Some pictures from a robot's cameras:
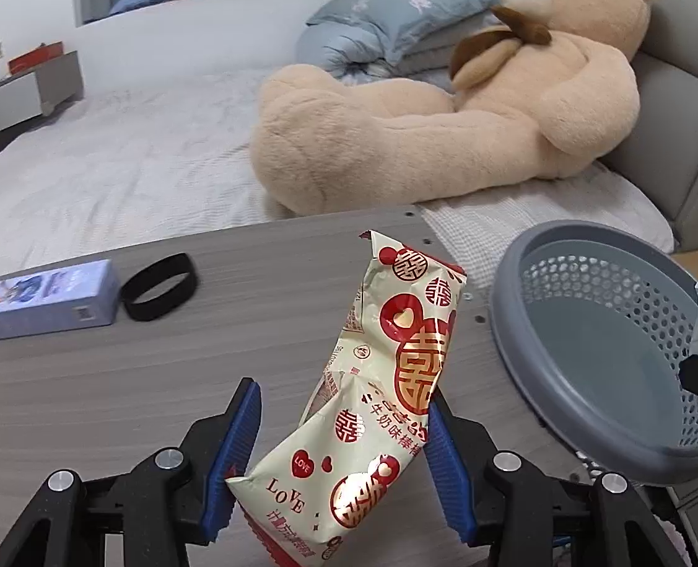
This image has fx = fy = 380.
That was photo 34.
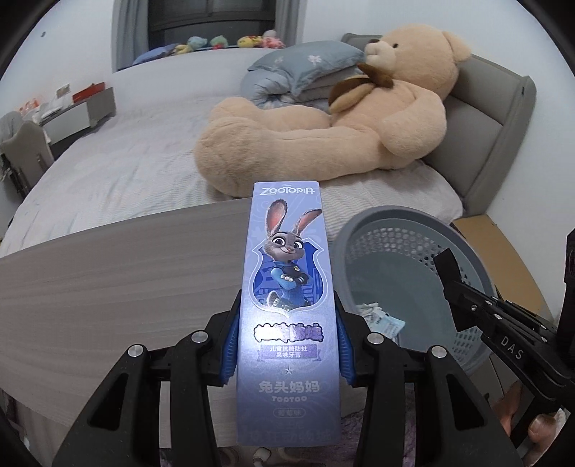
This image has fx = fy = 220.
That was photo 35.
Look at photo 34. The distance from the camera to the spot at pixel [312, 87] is 63.9 centimeters.
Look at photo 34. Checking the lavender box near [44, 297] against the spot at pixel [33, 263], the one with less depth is the lavender box near [44, 297].
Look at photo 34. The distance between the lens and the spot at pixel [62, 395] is 19.8 centimeters.
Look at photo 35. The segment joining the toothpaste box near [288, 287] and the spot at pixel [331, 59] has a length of 112.1 centimeters.
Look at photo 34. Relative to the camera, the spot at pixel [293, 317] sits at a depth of 26.4 centimeters.
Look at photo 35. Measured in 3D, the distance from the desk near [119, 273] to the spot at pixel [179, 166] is 46.4 centimeters.
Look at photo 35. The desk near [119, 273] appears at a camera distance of 21.9 centimeters.
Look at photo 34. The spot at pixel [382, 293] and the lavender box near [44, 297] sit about 26.3 centimeters from each other.
